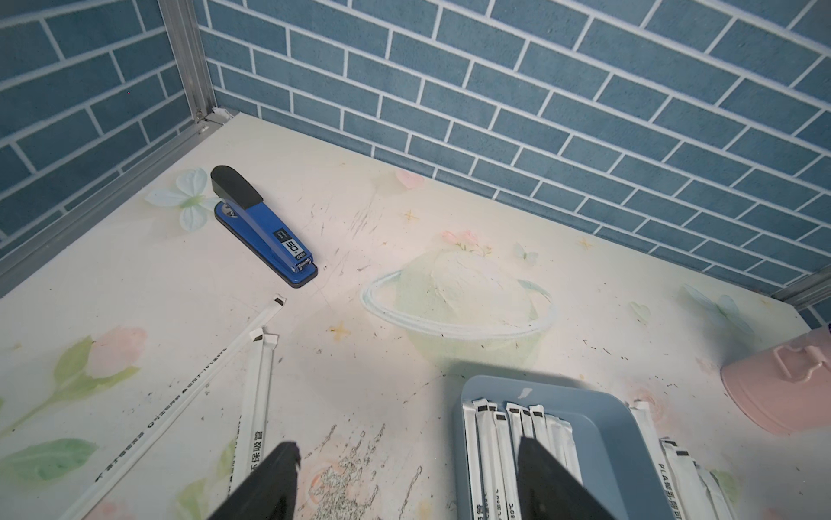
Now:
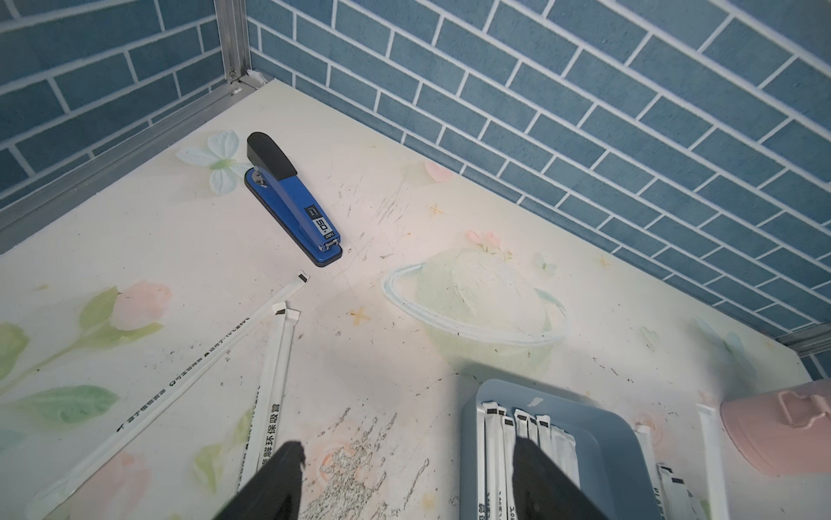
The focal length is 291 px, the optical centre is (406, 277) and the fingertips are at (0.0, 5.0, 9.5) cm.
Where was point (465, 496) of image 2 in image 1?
[461, 498]
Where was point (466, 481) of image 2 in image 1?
[460, 483]
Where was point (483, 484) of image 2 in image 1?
[479, 484]
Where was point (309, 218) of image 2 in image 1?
[279, 241]
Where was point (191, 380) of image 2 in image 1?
[170, 419]
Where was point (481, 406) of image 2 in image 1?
[470, 404]
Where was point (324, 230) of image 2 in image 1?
[295, 251]
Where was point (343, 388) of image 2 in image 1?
[327, 406]
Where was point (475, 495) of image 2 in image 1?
[470, 495]
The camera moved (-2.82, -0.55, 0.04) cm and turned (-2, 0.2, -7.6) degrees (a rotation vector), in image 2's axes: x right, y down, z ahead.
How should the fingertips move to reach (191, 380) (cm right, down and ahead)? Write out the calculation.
Match in image 1: (170, 419)
Lens distortion: small
With the camera's turn undone = (170, 419) rotated by (2, -0.2, 7.6) degrees = (156, 375)
Shift in x = 156 - 191 = -35 px
Pixels from centre = 156 - 406 = -250 px
Depth = (focal length × move right - pixels from centre × move ahead) / shift = (291 × (-2.82) - (-250) × 0.04) / (-35) = (-820.62 - (-10)) / (-35) = -810.62 / (-35) = 23.2 cm
Right of the camera ≈ -17.1 cm
Down from the camera ≈ 7.6 cm
Offset = (right, down, depth) - fingertips = (-17.1, 7.6, 23.2) - (0.0, 5.0, 9.5) = (-17.1, 2.6, 13.7) cm
Between the fingers? no
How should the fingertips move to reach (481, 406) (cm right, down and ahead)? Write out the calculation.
Match in image 1: (470, 404)
Lens distortion: small, but non-square pixels can throw off triangulation
Depth by eye ≈ 29.8 cm
Right of the camera ≈ 7.7 cm
Down from the camera ≈ 12.3 cm
Offset = (right, down, depth) - fingertips = (7.7, 12.3, 29.8) - (0.0, 5.0, 9.5) = (7.7, 7.3, 20.3) cm
Between the fingers? no
